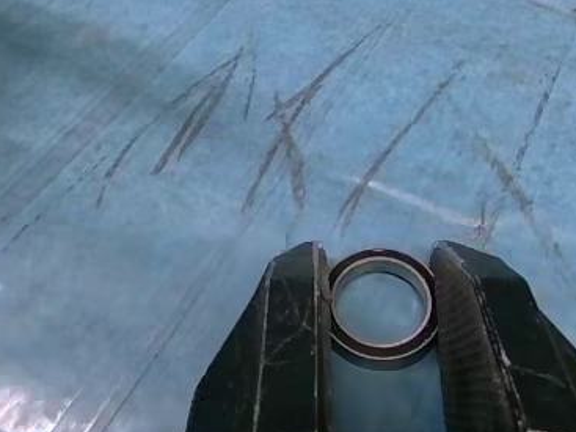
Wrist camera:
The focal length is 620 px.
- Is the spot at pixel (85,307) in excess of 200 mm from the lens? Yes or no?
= No
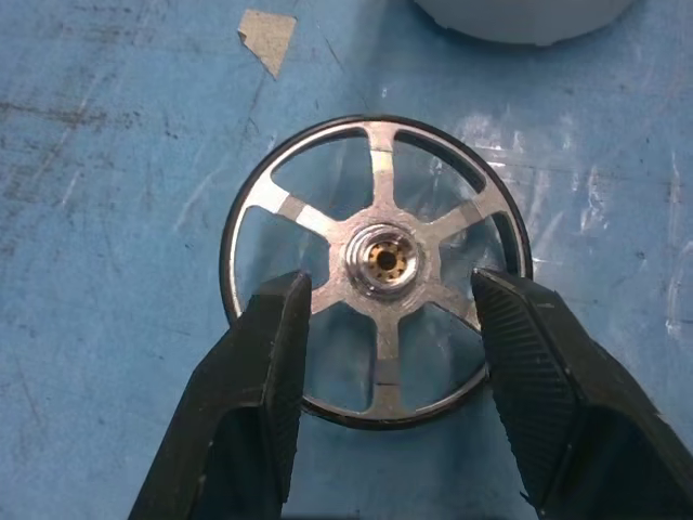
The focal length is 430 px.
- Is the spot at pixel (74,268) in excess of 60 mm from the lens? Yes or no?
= Yes
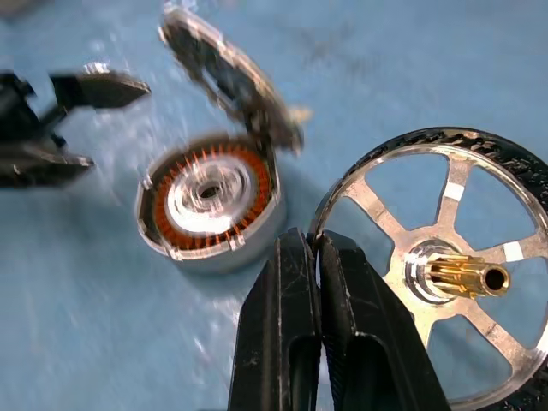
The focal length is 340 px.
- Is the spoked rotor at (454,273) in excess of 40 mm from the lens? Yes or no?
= Yes
